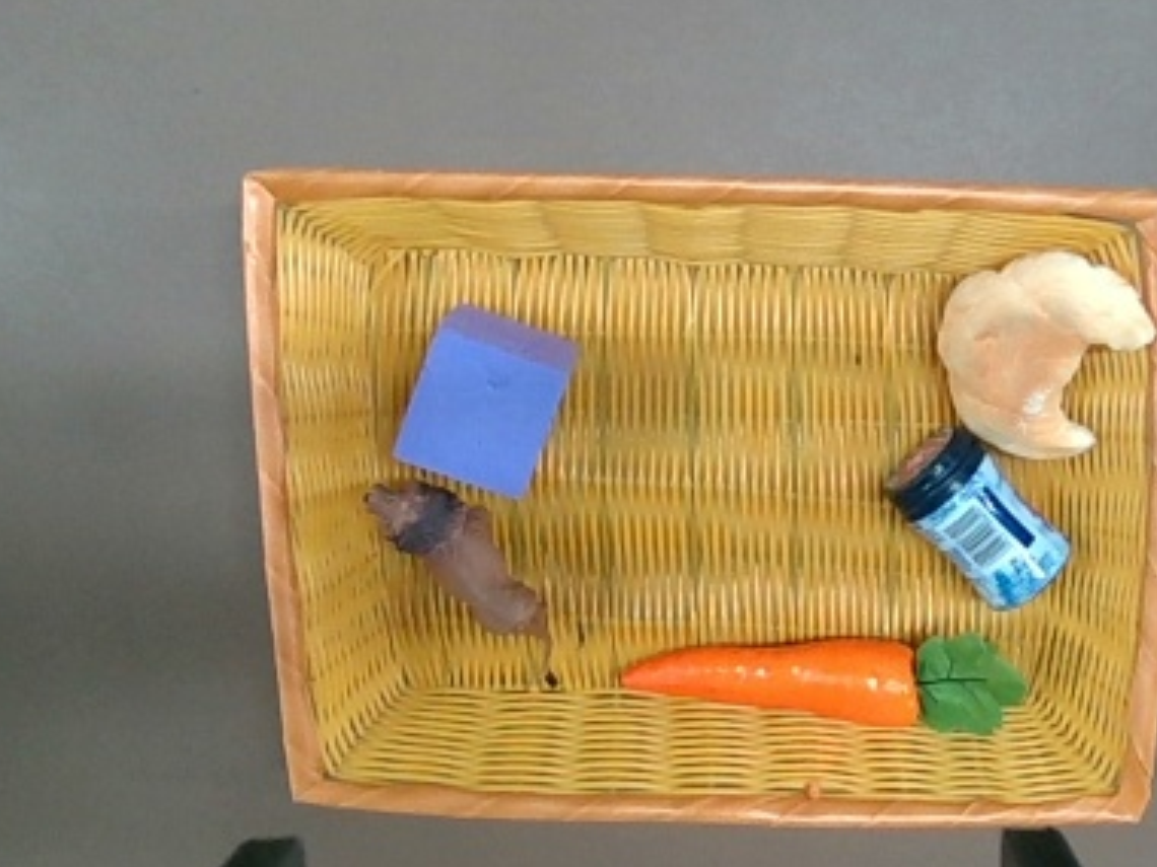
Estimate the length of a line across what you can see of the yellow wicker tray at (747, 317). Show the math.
Real span ≈ 28.5 cm
Edges: (699, 818), (713, 180)
Span in the image = sqrt((713 - 699)^2 + (818 - 180)^2) = 638 px
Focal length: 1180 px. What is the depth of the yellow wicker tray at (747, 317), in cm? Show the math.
Depth = focal length * real span / span in the image = 1180 * 28.5 / 638 = 52.7 cm
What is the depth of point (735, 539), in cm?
57.8
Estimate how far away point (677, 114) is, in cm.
55.1
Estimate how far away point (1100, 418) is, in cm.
53.6
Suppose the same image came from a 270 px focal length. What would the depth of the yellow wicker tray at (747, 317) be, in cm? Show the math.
Depth = focal length * real span / span in the image = 270 * 28.5 / 638 = 12.1 cm
